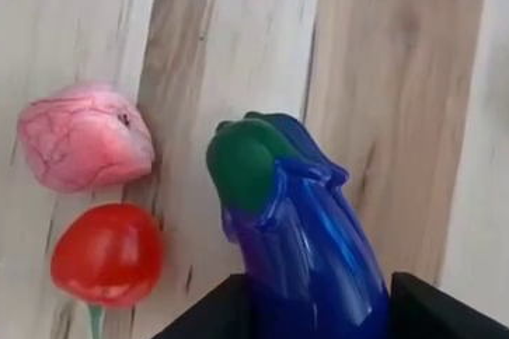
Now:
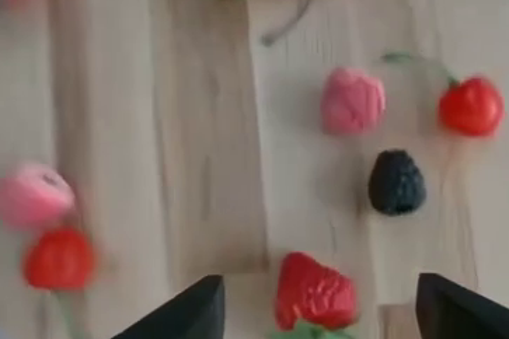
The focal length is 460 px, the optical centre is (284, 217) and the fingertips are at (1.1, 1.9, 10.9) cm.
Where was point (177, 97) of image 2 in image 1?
[349, 34]
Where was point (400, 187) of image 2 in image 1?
out of view
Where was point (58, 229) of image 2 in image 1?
[117, 198]
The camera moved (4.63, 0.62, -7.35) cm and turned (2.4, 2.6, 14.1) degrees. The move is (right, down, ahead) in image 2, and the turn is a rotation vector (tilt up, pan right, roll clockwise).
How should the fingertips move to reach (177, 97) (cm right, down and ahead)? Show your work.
Same point in image 1: (349, 34)
Lens distortion: small
Corrected for the turn = (349, 34) rotated by (-2.4, -2.6, -14.1) degrees = (284, 49)
Shift in x = 284 - 177 = 107 px
Pixels from centre = 284 - 284 = 0 px
Depth = (focal length * move right - pixels from centre * move ahead) / shift = (460 * 4.63 - 0 * (-7.35)) / 107 = (2129.8 - 0) / 107 = 2129.8 / 107 = 19.9 cm
Right of the camera = (x - centre x) * depth / focal length = (177 - 284) * 19.9 / 460 = -4.6 cm
Down from the camera = (y - centre y) * depth / focal length = (97 - 217) * 19.9 / 460 = -5.2 cm
Offset = (right, down, depth) - fingertips = (-4.6, -5.2, 19.9) - (1.1, 1.9, 10.9) = (-5.7, -7.1, 9.0) cm
Between the fingers? no
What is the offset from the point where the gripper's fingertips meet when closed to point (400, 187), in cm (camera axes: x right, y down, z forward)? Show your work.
Same point in image 1: out of view, so can't triangulate
Depth by eye ≈ 17.8 cm
Right of the camera = (x - centre x) * depth / focal length = (400 - 284) * 17.8 / 460 = 4.5 cm
Down from the camera = (y - centre y) * depth / focal length = (187 - 217) * 17.8 / 460 = -1.2 cm
Offset = (right, down, depth) - fingertips = (4.5, -1.2, 17.8) - (1.1, 1.9, 10.9) = (3.4, -3.1, 6.9) cm
Between the fingers? no
